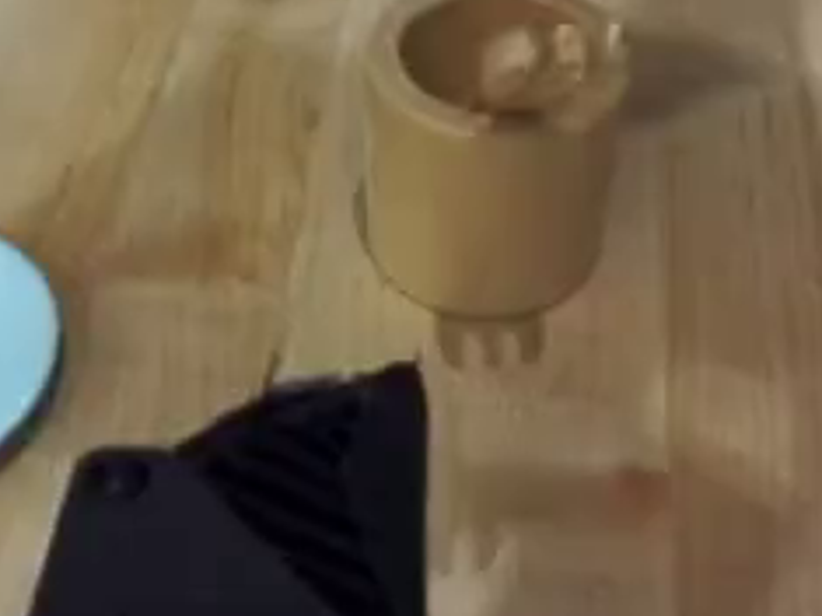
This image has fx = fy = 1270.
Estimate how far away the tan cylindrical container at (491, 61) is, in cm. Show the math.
Real span ≈ 5.4 cm
Opposite edges: (369, 147), (613, 147)
Span in the image = 613 − 369 = 244 px
Distance from the camera = focal length × real span / span in the image = 1270 × 5.4 / 244 = 28.1 cm
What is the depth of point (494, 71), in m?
0.303
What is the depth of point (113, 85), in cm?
35.2
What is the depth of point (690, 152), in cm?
34.2
